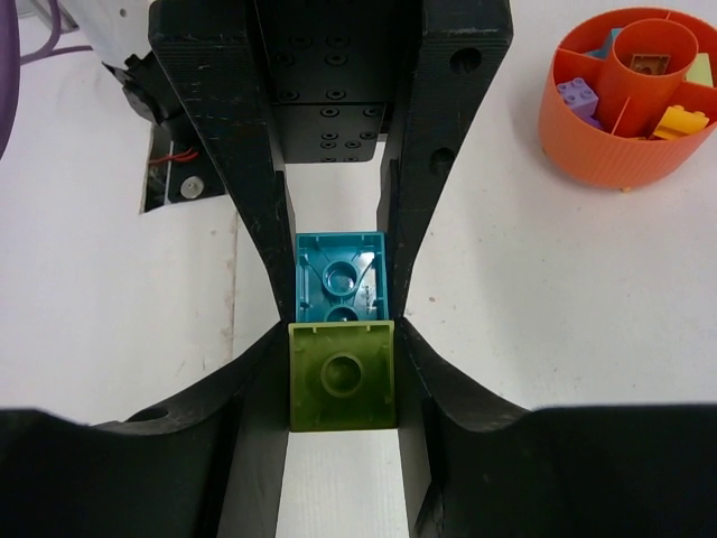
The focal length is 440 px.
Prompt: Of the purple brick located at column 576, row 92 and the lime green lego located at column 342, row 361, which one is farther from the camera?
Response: purple brick

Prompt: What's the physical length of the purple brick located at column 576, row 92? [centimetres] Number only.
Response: 3.7

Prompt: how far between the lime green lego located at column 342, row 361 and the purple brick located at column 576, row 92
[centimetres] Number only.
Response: 38.5

